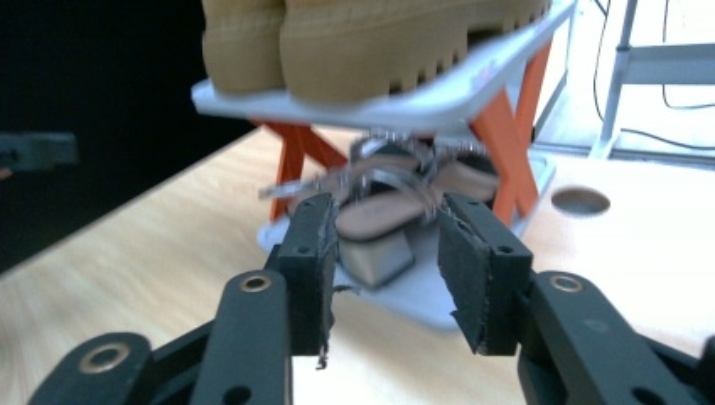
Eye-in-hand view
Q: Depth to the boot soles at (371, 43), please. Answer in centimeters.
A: Approximately 18.0 centimeters.
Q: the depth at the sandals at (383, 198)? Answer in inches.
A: Approximately 12.4 inches.
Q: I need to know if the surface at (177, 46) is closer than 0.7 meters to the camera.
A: No.
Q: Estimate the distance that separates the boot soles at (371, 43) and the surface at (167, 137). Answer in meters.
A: Approximately 1.064 meters.
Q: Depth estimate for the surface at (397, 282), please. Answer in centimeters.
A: Approximately 30.3 centimeters.
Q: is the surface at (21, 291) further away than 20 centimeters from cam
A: Yes.
